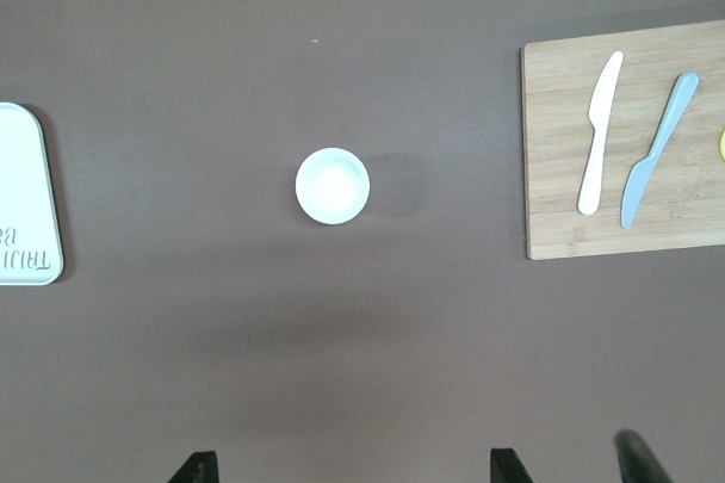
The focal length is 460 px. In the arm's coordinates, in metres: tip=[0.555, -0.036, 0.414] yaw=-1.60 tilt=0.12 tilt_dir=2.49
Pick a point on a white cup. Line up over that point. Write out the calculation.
White cup: at (332, 178)
Spot straight below the gripper: (396, 264)
Offset right in the picture ~ -0.063 m
Offset up in the picture ~ 0.102 m
Picture right, in the arm's axes = (cos(yaw), sin(yaw)) = (cos(-1.60), sin(-1.60)) = (-0.029, -1.000)
Picture up, in the arm's axes = (-sin(yaw), cos(yaw)) = (1.000, -0.029)
Move = offset right * picture right + offset up * picture up = -0.063 * (-0.029, -1.000) + 0.102 * (1.000, -0.029) = (0.104, 0.060) m
Goal = tip + move = (0.555, -0.036) + (0.104, 0.060) = (0.659, 0.024) m
Length of the move = sqrt(0.104**2 + 0.060**2) = 0.120 m
Lined up before moving (within 0.02 m)? 0.120 >= 0.02, so no
